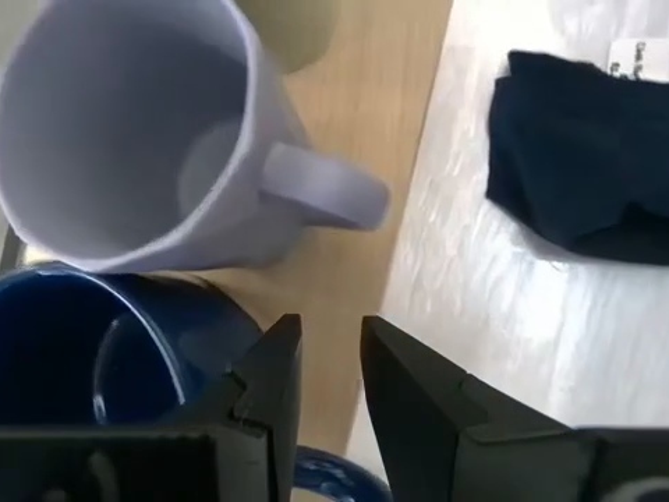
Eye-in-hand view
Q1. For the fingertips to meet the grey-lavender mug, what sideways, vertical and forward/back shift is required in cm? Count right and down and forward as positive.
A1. [-6.0, -4.4, 7.5]

